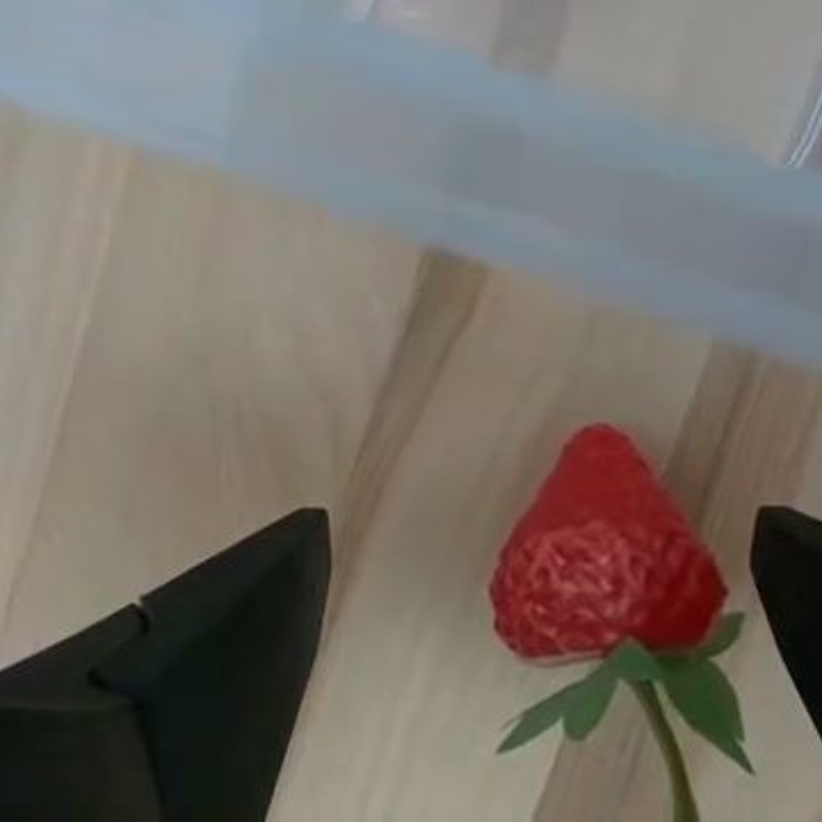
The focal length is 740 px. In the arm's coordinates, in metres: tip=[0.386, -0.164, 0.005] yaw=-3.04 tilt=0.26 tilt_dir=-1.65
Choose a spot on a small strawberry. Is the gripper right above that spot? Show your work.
Small strawberry: pixel (608, 592)
Going straight down, the gripper lands at: (549, 547)
Error right in the picture ≈ 0.006 m
Error up in the picture ≈ -0.003 m
Picture right, in the arm's axes = (cos(yaw), sin(yaw)) = (cos(-3.04), sin(-3.04)) = (-0.995, -0.101)
Picture up, in the arm's axes = (-sin(yaw), cos(yaw)) = (0.101, -0.995)
Move = error right × picture right + error up × picture up = 0.006 × (-0.995, -0.101) + (-0.003) × (0.101, -0.995) = (-0.006, 0.002) m
Target = tip + move = (0.386, -0.164) + (-0.006, 0.002) = (0.380, -0.162) m
Distance to move = √((-0.006)² + 0.002²) = 0.006 m
Lined up (within 0.02 m)? 0.006 < 0.02, so yes
